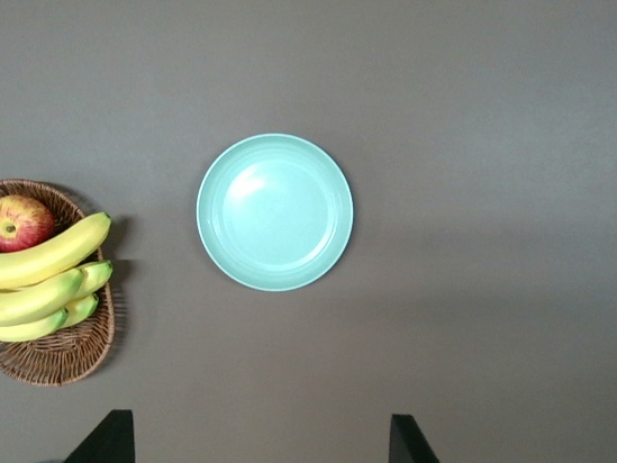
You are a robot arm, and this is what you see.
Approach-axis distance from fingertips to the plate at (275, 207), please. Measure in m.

0.42 m

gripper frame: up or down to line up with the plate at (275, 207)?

up

